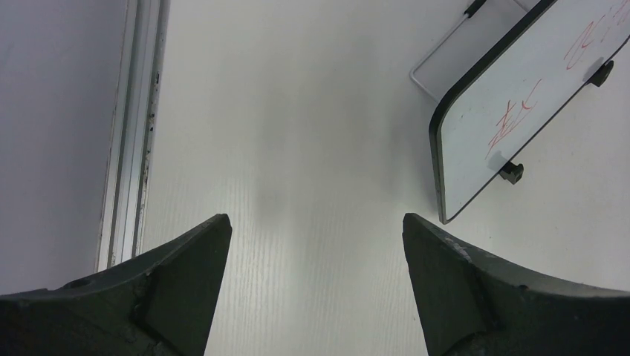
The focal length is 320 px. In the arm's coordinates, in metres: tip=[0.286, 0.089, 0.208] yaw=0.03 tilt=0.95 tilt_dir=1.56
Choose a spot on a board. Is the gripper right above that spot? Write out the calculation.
Board: pixel (517, 87)
Spot straight below the gripper: (307, 207)
Error right in the image ≈ 0.146 m
Error up in the image ≈ 0.088 m
Image right, in the arm's axes = (cos(yaw), sin(yaw)) = (cos(0.03), sin(0.03)) = (1.000, 0.030)
Image up, in the arm's axes = (-sin(yaw), cos(yaw)) = (-0.030, 1.000)
Move = error right × image right + error up × image up = 0.146 × (1.000, 0.030) + 0.088 × (-0.030, 1.000) = (0.143, 0.092) m
Goal = tip + move = (0.286, 0.089) + (0.143, 0.092) = (0.429, 0.181) m
Length of the move = √(0.143² + 0.092²) = 0.170 m
Lined up (within 0.02 m)? 0.170 ≥ 0.02, so no
